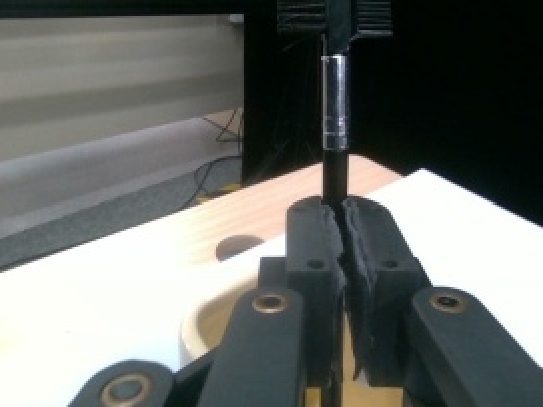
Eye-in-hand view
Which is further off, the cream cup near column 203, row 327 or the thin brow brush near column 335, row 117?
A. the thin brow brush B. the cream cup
B
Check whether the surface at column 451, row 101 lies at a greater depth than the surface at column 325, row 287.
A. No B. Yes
B
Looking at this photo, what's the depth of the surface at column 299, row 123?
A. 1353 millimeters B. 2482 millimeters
A
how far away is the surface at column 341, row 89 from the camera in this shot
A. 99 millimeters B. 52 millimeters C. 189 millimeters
A
